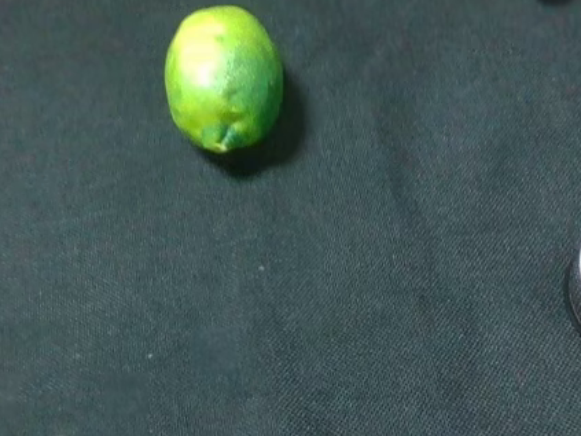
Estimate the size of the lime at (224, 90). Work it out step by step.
Real span ≈ 7.9 cm
Endpoints: (224, 6), (224, 153)
Span in pixels = 153 - 6 = 147 px
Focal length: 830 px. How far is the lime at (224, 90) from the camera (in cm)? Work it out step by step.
Depth = focal length · real span / span in pixels = 830 · 7.9 / 147 = 44.6 cm
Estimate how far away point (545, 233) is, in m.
0.43
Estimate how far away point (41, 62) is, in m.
0.51
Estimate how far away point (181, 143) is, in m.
0.47
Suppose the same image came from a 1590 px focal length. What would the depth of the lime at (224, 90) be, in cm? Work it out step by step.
Depth = focal length · real span / span in pixels = 1590 · 7.9 / 147 = 85.4 cm
